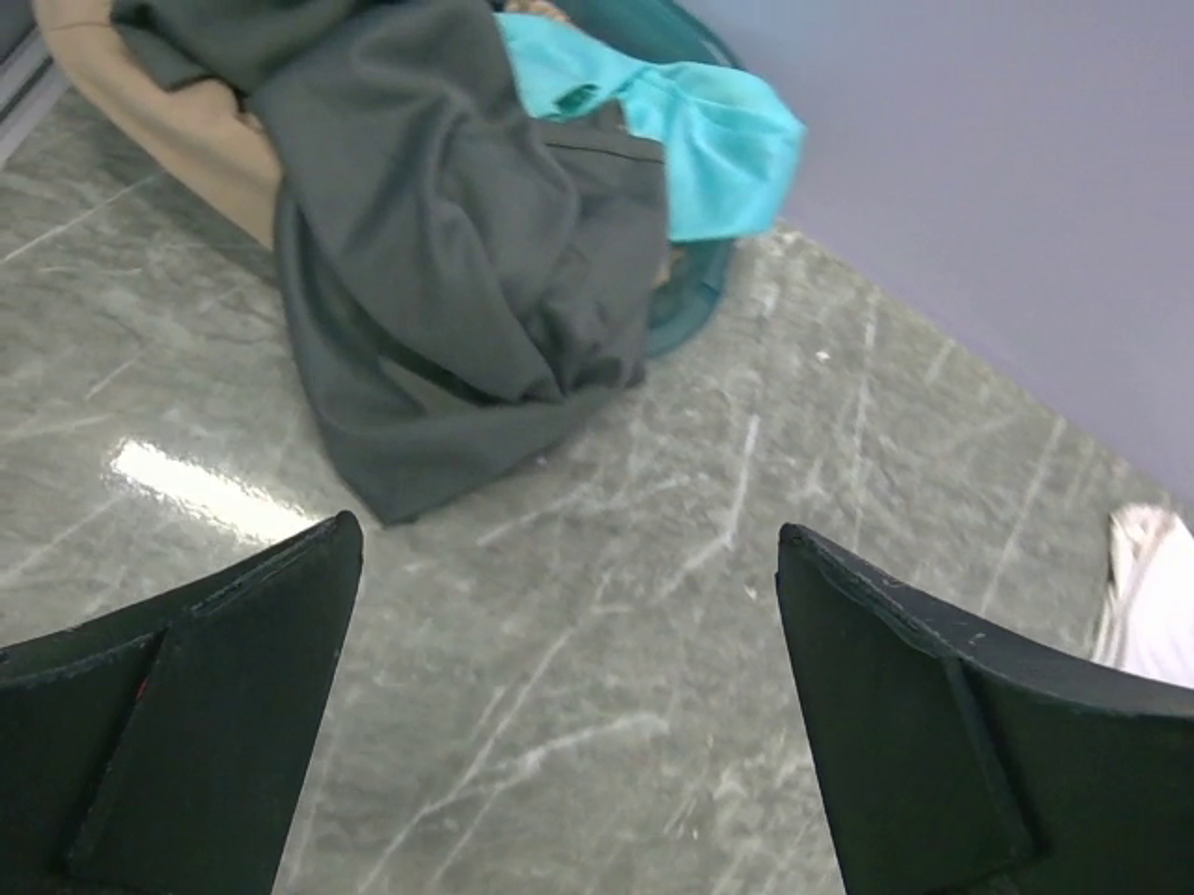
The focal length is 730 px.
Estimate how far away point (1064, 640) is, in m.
0.62
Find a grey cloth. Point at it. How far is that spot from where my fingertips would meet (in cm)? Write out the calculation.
Where the fingertips would meet: pixel (565, 539), depth ≈ 14.9 cm
Grey cloth: pixel (471, 247), depth ≈ 31.9 cm
Forward = object depth − fingertip depth = 31.9 − 14.9 = 17.0 cm
Right of the fingertips ≈ -4.8 cm
Down from the fingertips ≈ -10.7 cm
Distance = √(forward² + right² + down²) = √(17.0² + (-4.8)² + (-10.7)²) = 20.7 cm
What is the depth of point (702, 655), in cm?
48.1
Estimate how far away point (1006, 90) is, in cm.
43.1
